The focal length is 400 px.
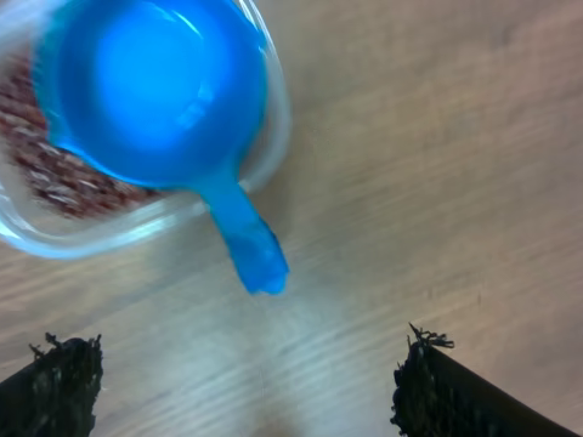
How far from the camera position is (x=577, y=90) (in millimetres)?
301

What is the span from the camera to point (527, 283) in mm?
341

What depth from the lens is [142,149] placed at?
0.20 m

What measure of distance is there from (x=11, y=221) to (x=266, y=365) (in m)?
0.21

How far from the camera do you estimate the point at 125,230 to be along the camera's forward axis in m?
0.26

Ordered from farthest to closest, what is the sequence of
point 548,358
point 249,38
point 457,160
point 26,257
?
point 548,358
point 457,160
point 26,257
point 249,38

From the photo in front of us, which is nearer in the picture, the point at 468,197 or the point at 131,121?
the point at 131,121

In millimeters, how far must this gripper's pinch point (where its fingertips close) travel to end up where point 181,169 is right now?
128

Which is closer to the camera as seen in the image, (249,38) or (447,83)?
(249,38)

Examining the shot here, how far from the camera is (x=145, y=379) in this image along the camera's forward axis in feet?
0.98

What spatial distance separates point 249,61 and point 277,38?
7.2 centimetres

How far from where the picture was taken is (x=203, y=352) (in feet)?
0.99

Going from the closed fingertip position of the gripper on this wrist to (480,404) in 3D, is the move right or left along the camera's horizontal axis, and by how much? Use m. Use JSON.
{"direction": "right", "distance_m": 0.041}

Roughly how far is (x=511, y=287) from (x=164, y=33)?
1.054ft

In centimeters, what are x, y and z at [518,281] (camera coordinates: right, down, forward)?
(18.4, 5.1, 33.8)

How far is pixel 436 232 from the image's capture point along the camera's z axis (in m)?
0.31

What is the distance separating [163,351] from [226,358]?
0.161 ft

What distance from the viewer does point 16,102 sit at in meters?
0.18

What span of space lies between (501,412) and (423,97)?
9.79 inches

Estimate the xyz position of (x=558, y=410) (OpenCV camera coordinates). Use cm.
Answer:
(24.6, 17.9, 38.8)

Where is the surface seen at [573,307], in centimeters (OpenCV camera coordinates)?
(24.0, 7.6, 35.8)

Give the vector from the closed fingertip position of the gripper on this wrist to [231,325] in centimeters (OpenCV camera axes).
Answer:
(-3.8, 4.8, 20.4)

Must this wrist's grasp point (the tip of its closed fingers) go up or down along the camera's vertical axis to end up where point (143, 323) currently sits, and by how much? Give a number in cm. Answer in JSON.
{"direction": "down", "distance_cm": 4.4}

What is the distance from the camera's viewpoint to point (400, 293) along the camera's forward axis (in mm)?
320

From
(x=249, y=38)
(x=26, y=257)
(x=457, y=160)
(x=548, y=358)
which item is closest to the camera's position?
(x=249, y=38)

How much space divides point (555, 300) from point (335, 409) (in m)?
0.21

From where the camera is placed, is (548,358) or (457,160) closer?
(457,160)
